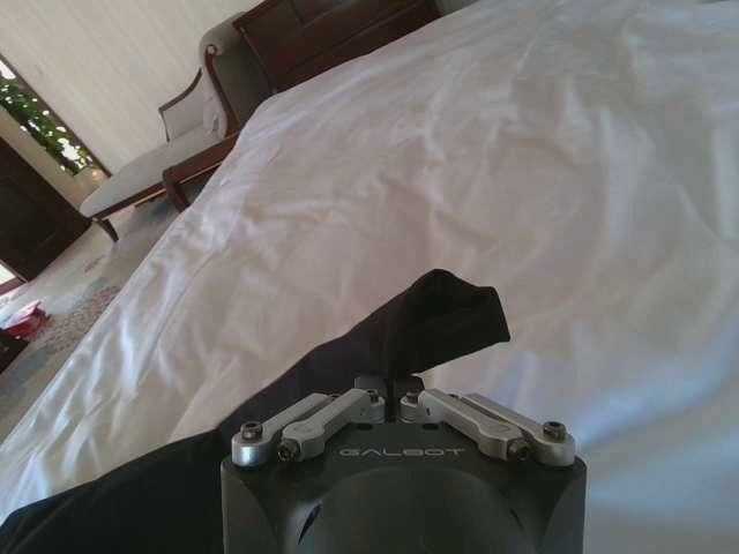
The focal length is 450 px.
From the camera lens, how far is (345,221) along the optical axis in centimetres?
64.8

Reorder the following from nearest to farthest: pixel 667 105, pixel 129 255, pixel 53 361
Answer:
1. pixel 667 105
2. pixel 53 361
3. pixel 129 255

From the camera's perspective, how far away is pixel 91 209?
3.587m

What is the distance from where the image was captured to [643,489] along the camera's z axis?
0.251 m

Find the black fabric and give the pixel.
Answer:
[445,317]

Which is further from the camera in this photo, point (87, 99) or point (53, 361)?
point (87, 99)

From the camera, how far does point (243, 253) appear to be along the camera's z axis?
28.61 inches

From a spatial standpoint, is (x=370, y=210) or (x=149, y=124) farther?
(x=149, y=124)

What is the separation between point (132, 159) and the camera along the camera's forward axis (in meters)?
4.097

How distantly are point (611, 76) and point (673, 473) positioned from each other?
529 millimetres

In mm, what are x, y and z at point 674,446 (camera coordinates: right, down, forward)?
(177, 95, 255)

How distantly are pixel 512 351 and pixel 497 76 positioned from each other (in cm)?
53.9

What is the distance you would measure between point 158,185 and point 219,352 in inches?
124.24

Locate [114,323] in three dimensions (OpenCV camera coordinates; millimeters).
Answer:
(-440, 77, 794)

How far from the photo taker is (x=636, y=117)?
0.504 meters

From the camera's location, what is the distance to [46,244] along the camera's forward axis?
4.418 meters

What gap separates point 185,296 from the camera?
691mm

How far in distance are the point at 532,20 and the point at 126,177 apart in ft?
11.287
